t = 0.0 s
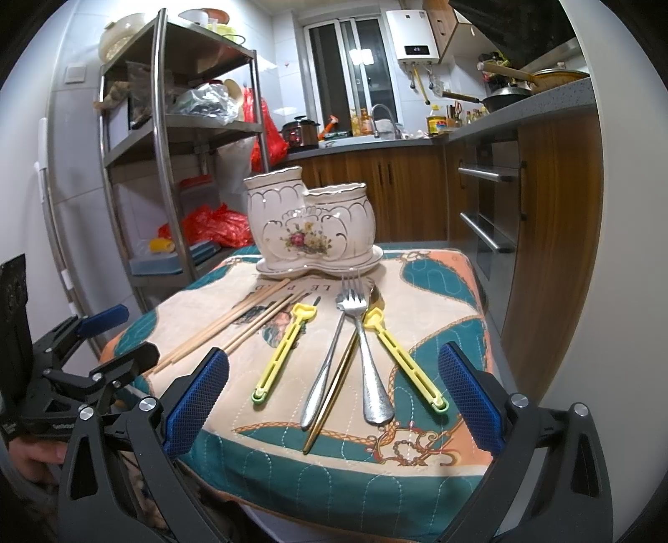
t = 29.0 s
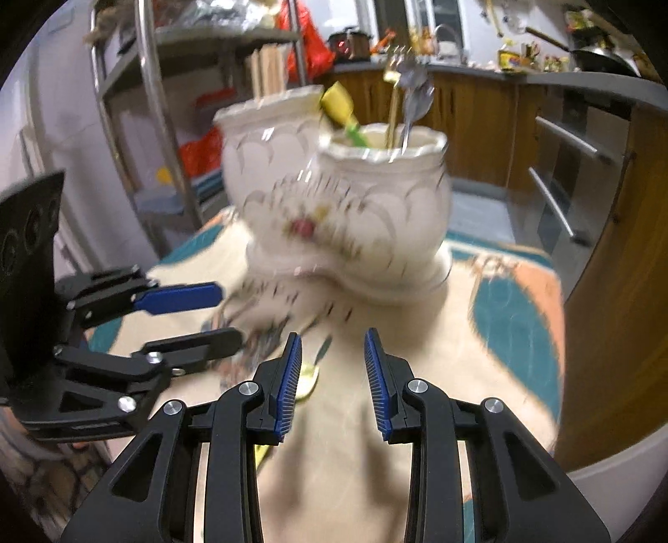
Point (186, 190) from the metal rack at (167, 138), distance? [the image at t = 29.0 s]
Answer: 12.1 cm
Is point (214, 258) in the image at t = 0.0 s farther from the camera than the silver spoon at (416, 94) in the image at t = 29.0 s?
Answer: yes
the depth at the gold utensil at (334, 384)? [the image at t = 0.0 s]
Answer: 17.7 cm
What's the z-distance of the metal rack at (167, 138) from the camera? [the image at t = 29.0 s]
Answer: 36.7 cm
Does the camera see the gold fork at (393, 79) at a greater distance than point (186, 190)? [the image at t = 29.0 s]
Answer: no
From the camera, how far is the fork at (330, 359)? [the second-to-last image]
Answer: 20.4 cm
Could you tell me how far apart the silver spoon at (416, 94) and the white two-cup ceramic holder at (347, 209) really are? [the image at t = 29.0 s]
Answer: 10.9 cm
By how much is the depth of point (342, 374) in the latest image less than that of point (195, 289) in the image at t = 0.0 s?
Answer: 21.8 cm
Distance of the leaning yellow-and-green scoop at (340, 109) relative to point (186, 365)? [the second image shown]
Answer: 18.2 cm
